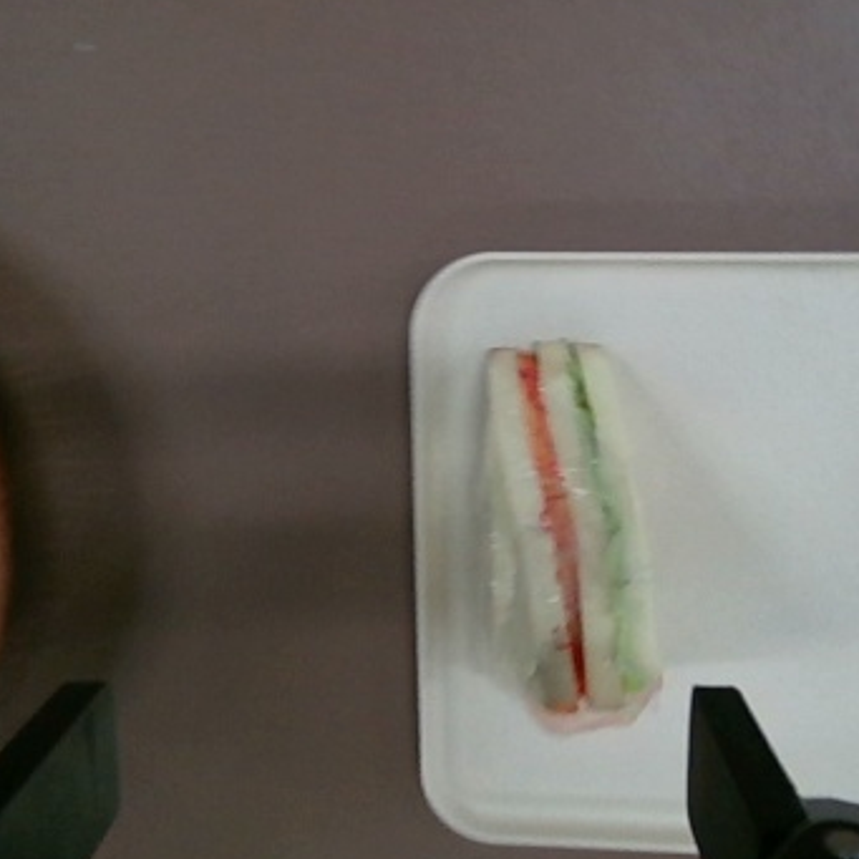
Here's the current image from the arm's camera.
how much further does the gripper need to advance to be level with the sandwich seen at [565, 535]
19.4 centimeters
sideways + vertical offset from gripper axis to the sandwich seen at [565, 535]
right 4.4 centimeters; down 3.6 centimeters
